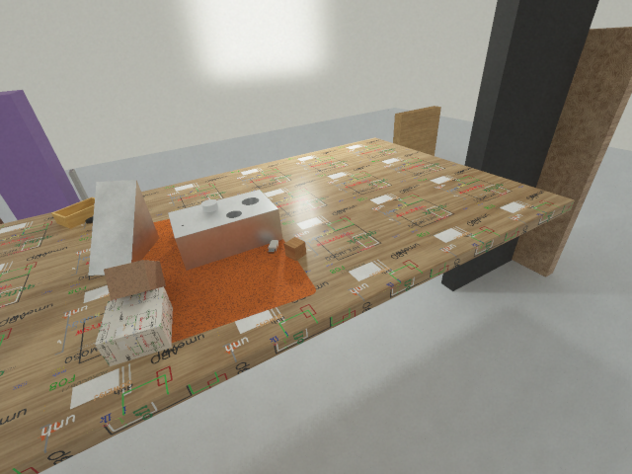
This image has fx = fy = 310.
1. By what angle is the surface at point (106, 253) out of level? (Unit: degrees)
48
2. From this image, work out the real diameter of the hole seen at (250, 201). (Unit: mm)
37
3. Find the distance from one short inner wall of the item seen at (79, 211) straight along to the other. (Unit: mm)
91
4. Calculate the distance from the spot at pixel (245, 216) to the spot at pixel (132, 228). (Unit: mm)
221
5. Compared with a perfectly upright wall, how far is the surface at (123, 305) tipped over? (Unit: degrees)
90
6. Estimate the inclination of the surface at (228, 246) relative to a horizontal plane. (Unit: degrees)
90
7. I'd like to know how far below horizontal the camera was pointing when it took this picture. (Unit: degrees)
32
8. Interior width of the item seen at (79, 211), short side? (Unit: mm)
56
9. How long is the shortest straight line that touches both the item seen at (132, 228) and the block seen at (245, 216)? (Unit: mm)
51
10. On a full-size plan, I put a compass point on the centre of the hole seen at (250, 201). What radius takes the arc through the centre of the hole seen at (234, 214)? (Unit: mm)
61
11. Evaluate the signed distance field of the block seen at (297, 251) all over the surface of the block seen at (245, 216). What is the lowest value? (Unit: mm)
50
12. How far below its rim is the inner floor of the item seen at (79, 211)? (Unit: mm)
25
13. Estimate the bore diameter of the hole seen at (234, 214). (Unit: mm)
31
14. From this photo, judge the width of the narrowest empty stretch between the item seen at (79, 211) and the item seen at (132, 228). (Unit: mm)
179
